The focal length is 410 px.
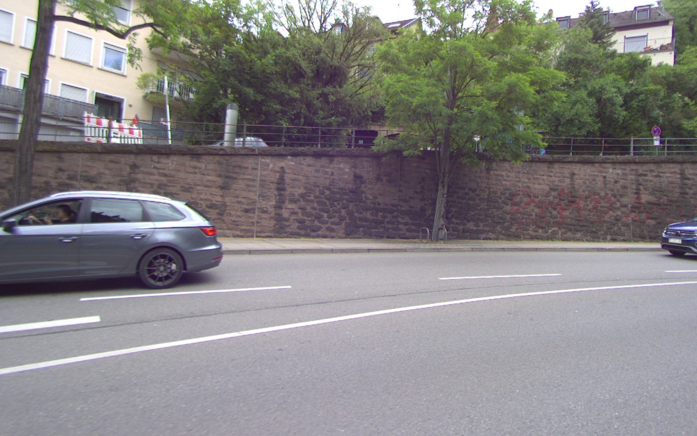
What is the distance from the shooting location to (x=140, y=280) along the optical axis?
265 inches

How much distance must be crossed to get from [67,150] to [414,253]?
11.0 metres

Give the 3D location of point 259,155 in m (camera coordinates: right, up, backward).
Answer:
(-3.35, 2.26, -15.14)

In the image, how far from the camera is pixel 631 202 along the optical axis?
1869 cm

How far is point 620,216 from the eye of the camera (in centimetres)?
1857

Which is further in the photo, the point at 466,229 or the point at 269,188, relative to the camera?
the point at 466,229

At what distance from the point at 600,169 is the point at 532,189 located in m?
3.49

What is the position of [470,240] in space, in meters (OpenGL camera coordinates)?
(4.45, -0.79, -14.89)

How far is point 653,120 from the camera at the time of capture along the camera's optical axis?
27.3 metres

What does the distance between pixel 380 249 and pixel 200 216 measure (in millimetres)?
6346

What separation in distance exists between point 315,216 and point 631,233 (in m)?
14.2

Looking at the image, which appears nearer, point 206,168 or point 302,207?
point 206,168

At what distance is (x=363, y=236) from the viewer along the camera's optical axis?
15609 millimetres

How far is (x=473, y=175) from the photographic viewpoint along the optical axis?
17920 mm

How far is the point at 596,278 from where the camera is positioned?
8412mm

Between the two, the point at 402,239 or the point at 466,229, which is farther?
the point at 466,229

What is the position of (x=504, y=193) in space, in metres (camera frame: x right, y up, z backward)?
(6.93, 1.06, -18.16)

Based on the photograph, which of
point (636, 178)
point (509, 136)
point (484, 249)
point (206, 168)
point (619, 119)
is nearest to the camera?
point (484, 249)

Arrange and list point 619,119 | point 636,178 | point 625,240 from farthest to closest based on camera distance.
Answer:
point 619,119, point 636,178, point 625,240

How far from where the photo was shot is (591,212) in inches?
730

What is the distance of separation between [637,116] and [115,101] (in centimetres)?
3375

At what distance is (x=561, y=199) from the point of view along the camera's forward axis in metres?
18.5

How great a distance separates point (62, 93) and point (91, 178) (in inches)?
535
